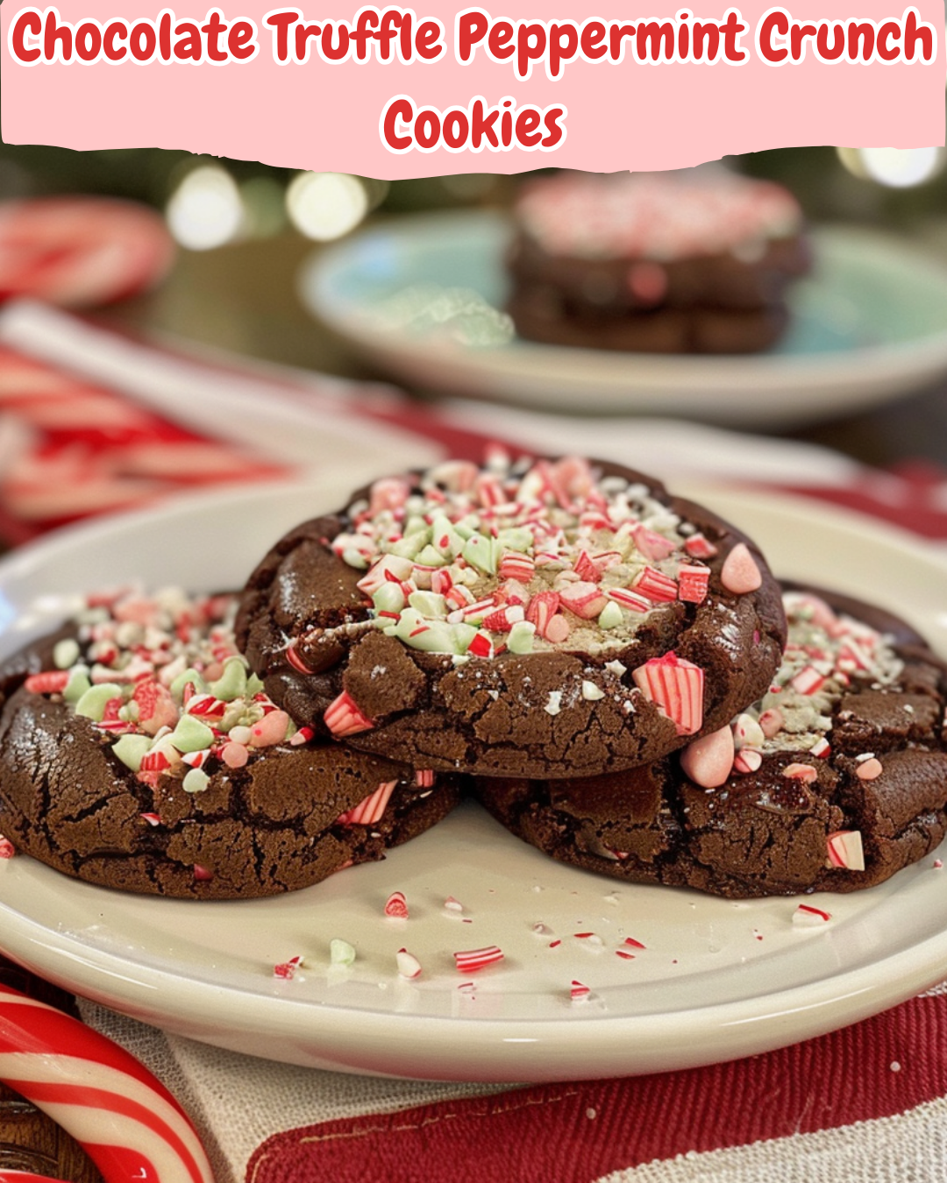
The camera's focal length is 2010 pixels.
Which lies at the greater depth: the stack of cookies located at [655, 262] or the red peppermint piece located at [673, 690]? The stack of cookies
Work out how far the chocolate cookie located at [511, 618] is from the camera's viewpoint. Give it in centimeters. 29.2 centimeters
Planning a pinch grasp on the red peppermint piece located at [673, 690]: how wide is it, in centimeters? 0.8 centimeters
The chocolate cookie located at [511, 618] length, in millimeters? 80 millimeters
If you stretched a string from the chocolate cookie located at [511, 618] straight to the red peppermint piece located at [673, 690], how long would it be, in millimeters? 26 millimeters
